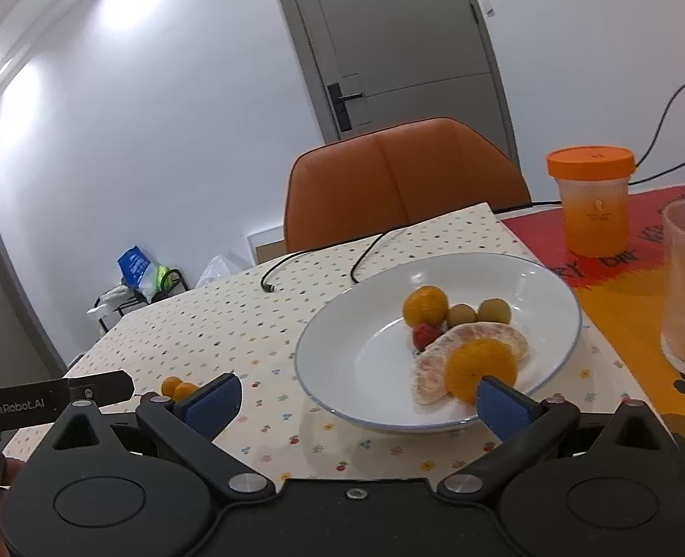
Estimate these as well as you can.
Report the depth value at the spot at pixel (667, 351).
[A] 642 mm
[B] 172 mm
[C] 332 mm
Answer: B
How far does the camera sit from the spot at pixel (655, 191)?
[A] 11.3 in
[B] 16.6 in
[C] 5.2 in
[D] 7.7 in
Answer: B
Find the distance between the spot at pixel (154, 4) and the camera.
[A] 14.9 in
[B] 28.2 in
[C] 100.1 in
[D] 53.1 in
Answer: D
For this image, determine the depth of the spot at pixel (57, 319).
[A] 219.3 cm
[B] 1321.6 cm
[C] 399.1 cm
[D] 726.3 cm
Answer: A
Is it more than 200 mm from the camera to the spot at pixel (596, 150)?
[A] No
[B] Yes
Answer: B
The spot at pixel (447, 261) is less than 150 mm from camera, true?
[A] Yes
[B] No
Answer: B
